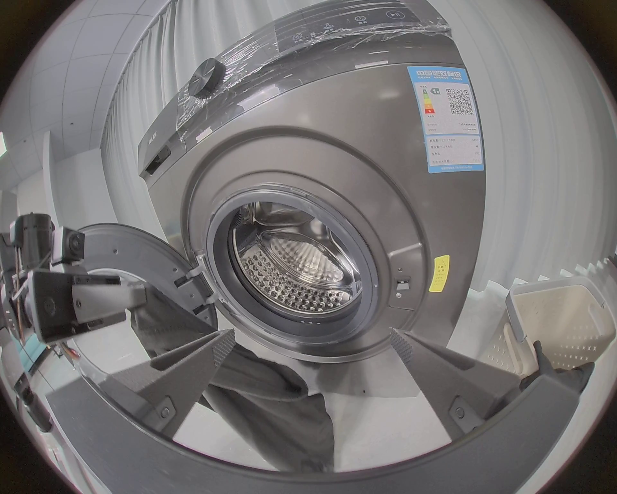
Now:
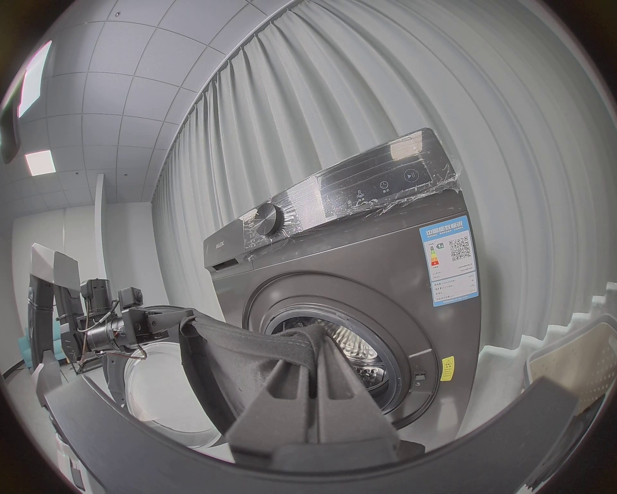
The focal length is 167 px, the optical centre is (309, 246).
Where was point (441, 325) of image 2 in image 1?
[436, 205]
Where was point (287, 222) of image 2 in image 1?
[229, 74]
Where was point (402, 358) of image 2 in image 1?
[381, 255]
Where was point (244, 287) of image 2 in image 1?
[179, 182]
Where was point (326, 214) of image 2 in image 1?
[280, 50]
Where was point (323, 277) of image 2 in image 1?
[273, 137]
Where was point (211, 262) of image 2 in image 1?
[144, 164]
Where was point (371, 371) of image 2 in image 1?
[337, 295]
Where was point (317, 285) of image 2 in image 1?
[265, 151]
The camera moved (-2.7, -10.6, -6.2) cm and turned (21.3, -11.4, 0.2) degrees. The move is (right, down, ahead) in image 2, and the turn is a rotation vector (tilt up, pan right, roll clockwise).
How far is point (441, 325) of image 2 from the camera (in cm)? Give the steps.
In image 1: (436, 205)
Lens distortion: too large to triangulate
Estimated depth ≈ 18.6 cm
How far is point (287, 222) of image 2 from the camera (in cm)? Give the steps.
In image 1: (229, 74)
Lens distortion: too large to triangulate
Estimated depth ≈ 28.0 cm
